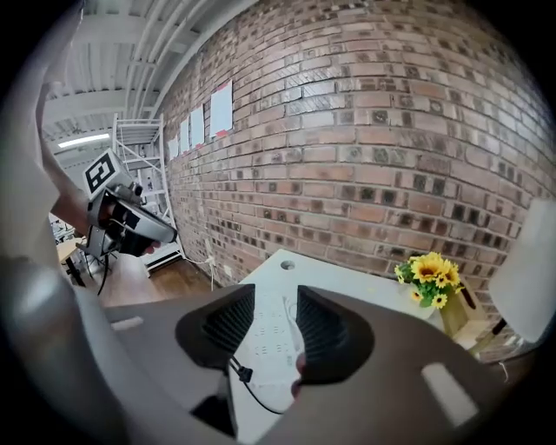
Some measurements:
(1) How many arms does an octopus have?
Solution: An octopus has eight arms.
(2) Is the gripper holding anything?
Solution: There is a black cable with a plug near the gripper's fingers, but it isn't clear that they are holding it.
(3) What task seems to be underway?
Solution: It looks like a hand-held gripper is being used to handle a cable or plug at a white table.
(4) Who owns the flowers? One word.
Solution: Unknown
(5) How far apart, point to point, are the power strip at (272,334) and point (201,203)? I need it in cm. Leave out the unit.
Solution: 99
